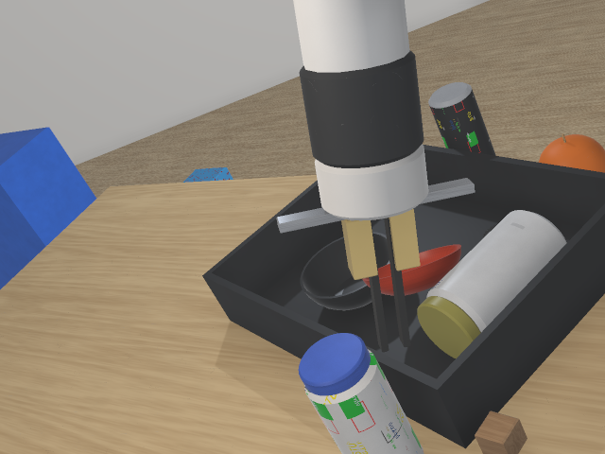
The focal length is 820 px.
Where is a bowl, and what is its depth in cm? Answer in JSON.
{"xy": [423, 273], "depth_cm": 78.8}
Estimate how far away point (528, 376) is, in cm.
74.6
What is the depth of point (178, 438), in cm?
88.8
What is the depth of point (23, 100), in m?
4.31
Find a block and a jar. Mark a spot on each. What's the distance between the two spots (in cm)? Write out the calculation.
Block: pixel (500, 434), depth ≈ 67.3 cm
Jar: pixel (355, 398), depth ≈ 64.7 cm
Difference in the image plane ≈ 12.5 cm
Depth difference = 67.3 - 64.7 = 2.6 cm
Total distance = √(difference in the image plane² + depth difference²) = √(12.5² + 2.6²) = 12.8 cm
